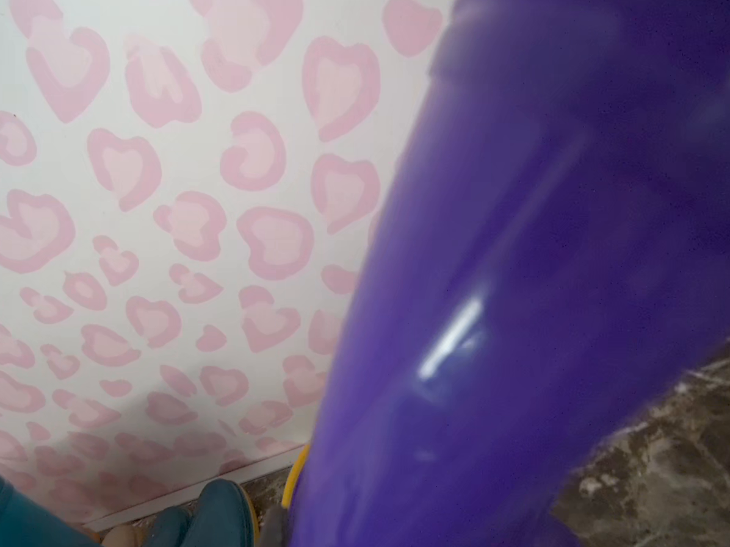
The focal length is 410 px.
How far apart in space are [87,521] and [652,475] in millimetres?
753

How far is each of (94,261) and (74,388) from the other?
18.7cm

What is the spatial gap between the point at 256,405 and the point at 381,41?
1.239 feet

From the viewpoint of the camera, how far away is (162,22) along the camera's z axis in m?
0.267

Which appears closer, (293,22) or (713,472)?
(293,22)

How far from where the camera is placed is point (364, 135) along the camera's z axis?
326 millimetres

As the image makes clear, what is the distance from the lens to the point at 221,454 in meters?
0.525

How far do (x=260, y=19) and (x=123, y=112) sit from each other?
4.82 inches

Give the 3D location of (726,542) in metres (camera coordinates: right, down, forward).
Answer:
(0.234, 0.167, 0.311)

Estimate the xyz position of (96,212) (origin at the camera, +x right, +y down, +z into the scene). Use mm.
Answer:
(-238, -51, 328)

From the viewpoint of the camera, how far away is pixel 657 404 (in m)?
0.386

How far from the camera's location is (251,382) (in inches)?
18.00

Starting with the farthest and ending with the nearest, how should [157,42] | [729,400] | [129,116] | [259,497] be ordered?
[259,497]
[729,400]
[129,116]
[157,42]

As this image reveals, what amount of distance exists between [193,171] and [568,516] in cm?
39.7

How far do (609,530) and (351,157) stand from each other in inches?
12.87

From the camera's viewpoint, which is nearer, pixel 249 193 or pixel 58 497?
pixel 249 193

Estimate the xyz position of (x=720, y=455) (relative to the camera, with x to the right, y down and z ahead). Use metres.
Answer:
(0.254, 0.126, 0.346)

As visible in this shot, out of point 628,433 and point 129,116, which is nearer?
point 129,116

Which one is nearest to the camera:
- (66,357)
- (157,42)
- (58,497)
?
(157,42)

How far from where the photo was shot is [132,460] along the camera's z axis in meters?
0.515

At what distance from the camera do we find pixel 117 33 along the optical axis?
0.266 meters

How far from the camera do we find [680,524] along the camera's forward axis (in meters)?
0.325

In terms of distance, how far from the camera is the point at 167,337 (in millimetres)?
410
